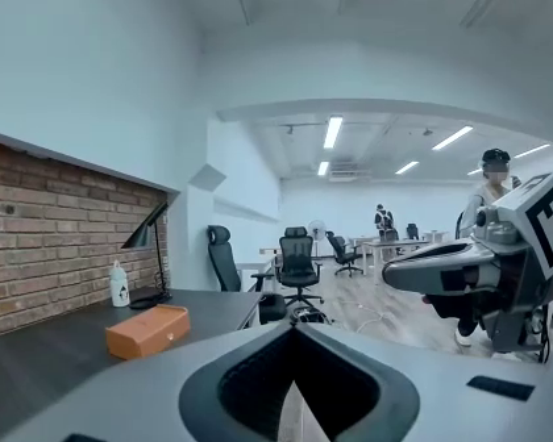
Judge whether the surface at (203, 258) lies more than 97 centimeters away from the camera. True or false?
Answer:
true
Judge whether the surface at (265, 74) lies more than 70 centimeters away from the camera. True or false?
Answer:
true
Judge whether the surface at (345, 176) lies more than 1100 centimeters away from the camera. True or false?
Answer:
false
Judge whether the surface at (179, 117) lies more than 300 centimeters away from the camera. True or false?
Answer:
false
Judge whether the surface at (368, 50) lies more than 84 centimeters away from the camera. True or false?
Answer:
true
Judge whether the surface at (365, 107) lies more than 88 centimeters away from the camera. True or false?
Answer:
true
